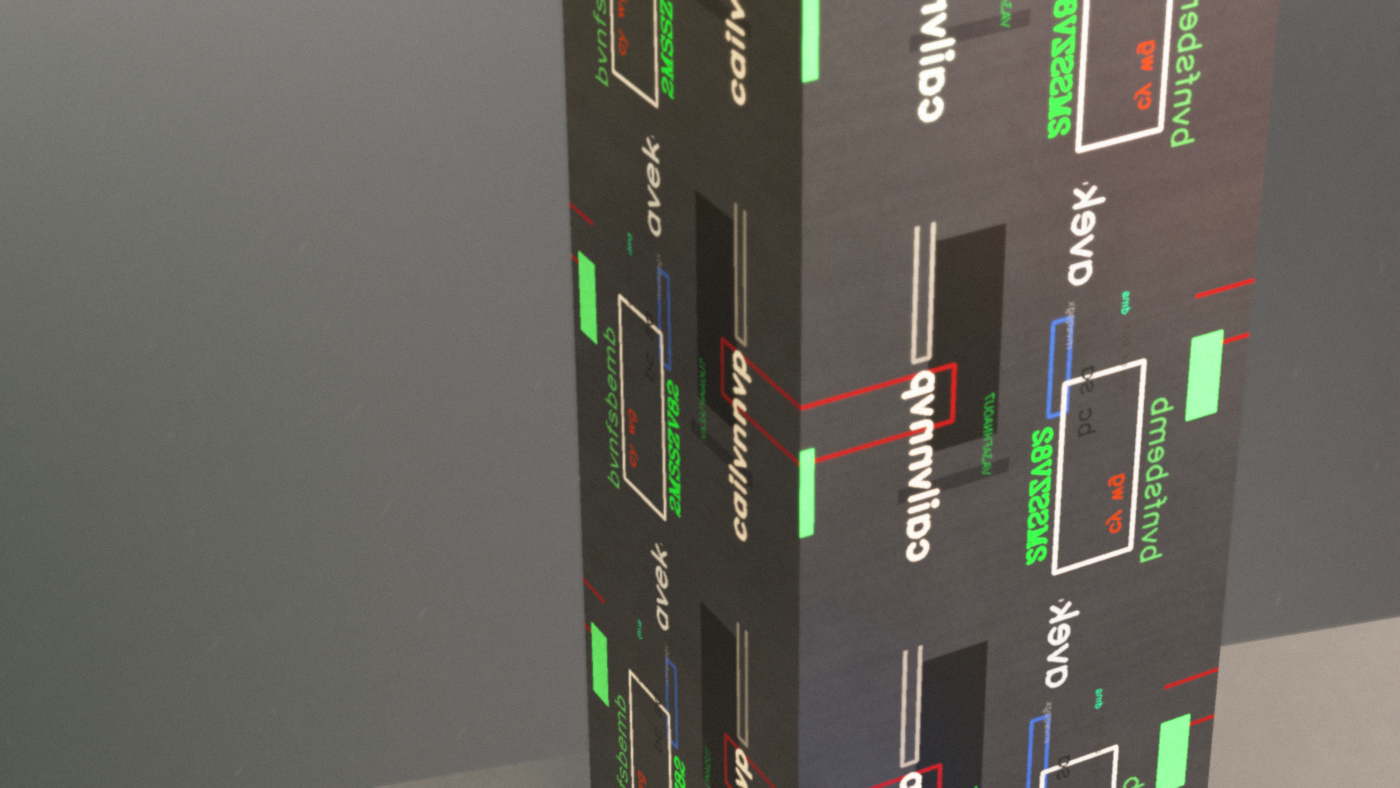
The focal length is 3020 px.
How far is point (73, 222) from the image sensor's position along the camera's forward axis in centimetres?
276.0

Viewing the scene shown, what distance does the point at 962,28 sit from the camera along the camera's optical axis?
1.247 ft

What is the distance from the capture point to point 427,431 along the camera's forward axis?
7.969 feet

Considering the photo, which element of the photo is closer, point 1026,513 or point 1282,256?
point 1026,513

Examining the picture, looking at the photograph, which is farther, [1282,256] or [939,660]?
[1282,256]

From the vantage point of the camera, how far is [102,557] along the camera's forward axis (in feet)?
7.46

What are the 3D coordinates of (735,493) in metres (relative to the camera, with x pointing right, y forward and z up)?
(0.005, 0.420, -0.014)

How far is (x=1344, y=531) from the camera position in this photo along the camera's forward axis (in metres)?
2.29

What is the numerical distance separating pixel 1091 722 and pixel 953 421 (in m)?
0.07

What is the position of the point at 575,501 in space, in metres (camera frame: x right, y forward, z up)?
(-0.096, 2.335, -0.083)

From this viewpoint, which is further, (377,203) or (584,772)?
(377,203)

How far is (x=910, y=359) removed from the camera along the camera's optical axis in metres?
0.40

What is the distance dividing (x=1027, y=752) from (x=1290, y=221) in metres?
2.35

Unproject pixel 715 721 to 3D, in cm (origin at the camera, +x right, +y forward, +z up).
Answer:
(0.2, 44.7, -4.8)

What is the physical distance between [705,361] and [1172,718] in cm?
9.7

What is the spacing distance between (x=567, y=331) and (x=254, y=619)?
48.0cm

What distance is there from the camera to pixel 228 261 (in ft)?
8.82

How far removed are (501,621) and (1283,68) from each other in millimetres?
1213

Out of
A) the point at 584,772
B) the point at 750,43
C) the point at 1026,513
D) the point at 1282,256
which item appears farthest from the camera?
the point at 1282,256

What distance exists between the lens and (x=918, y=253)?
0.39 m

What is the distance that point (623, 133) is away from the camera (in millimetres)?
424

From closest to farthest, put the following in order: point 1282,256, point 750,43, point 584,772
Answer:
point 750,43 → point 584,772 → point 1282,256

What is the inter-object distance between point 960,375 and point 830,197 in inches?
1.48
